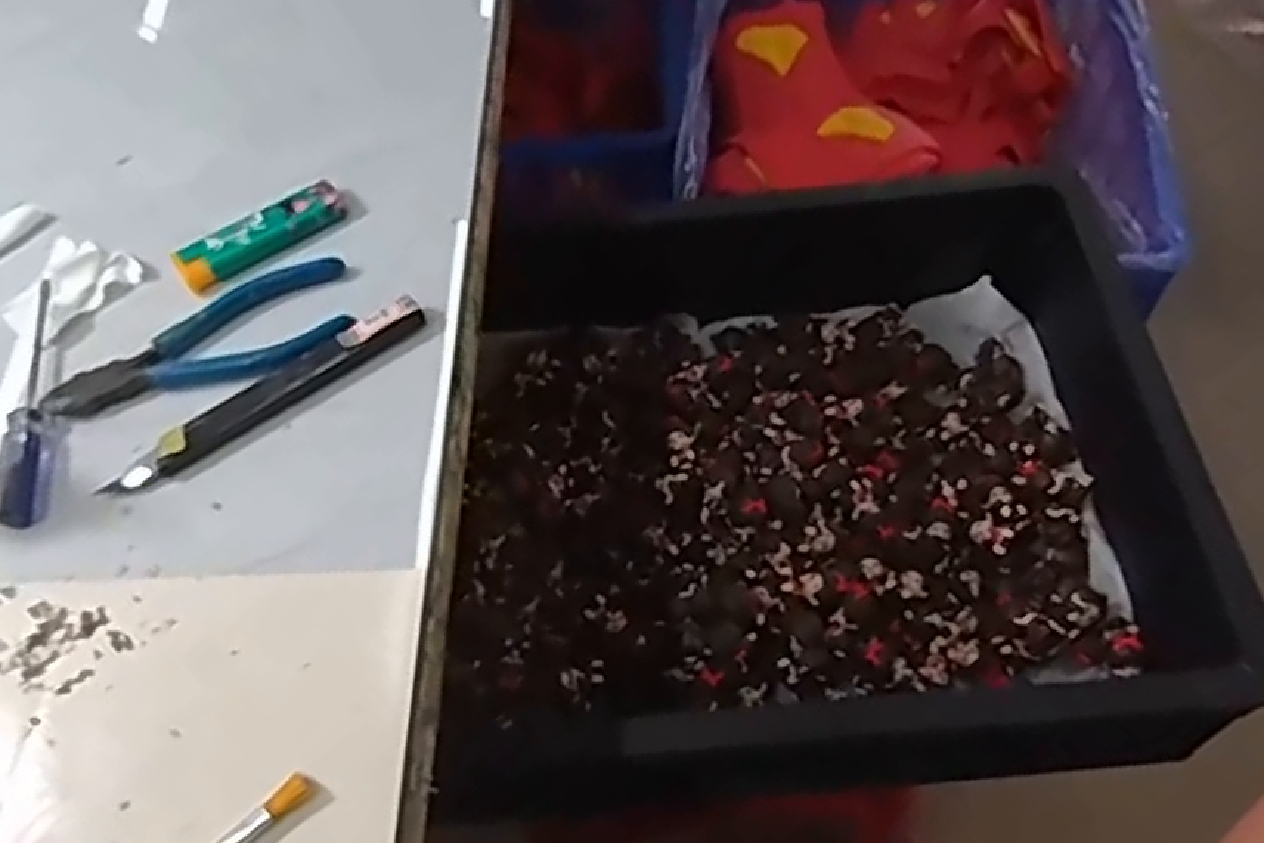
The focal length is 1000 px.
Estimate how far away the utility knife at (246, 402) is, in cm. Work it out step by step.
Edge pixels: (100, 493), (421, 306)
Physical size across the view ≈ 15.2 cm
Apparent size = sqrt((421 - 100)^2 + (493 - 306)^2) = 371 px
Depth = focal length * physical size / apparent size = 1000 * 15.2 / 371 = 41.0 cm
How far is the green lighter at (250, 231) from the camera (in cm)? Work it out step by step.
Edge pixels: (181, 276), (341, 193)
Physical size across the view ≈ 8.2 cm
Apparent size = sqrt((341 - 181)^2 + (276 - 193)^2) = 180 px
Depth = focal length * physical size / apparent size = 1000 * 8.2 / 180 = 45.6 cm
